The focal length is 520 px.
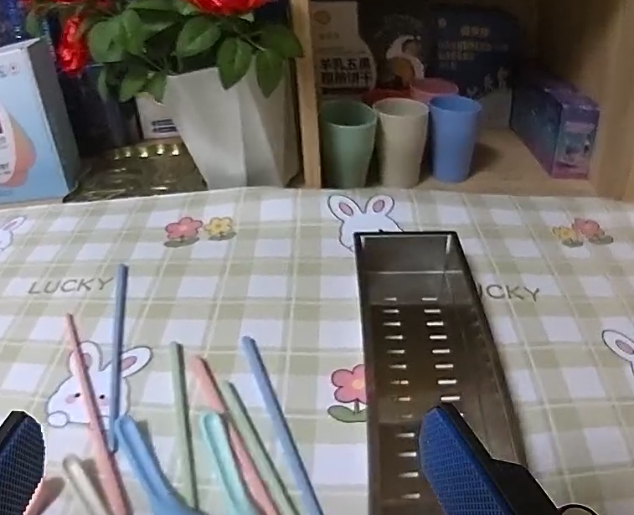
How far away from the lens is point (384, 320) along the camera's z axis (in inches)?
17.20

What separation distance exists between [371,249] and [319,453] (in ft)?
0.674

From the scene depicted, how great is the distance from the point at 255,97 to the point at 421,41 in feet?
0.998

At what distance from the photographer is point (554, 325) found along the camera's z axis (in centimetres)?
42.4

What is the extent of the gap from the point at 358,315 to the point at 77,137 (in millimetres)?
580

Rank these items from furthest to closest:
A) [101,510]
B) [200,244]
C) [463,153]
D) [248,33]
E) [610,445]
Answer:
[463,153] > [200,244] > [248,33] > [610,445] > [101,510]

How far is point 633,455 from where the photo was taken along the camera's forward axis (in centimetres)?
31.0

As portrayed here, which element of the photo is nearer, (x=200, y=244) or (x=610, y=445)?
(x=610, y=445)

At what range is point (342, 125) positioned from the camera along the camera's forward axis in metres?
0.642

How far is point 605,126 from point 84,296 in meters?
0.696

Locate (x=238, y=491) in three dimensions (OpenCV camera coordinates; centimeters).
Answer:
(-4.6, 14.7, 30.0)

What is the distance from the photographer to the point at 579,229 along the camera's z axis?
0.552 m

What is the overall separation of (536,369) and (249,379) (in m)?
0.228

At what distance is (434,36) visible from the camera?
28.64 inches

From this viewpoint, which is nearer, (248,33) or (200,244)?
(248,33)

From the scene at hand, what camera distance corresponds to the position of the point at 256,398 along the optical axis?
369 millimetres

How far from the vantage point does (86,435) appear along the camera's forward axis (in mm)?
336

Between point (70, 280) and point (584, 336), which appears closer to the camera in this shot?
point (584, 336)

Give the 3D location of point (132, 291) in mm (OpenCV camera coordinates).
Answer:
(-175, 32, 471)

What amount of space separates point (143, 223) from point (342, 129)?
25.4 centimetres

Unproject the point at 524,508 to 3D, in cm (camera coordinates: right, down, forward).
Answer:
(3.7, 4.1, 7.6)

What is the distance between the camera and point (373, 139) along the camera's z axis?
616mm

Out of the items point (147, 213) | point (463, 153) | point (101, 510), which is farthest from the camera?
point (463, 153)
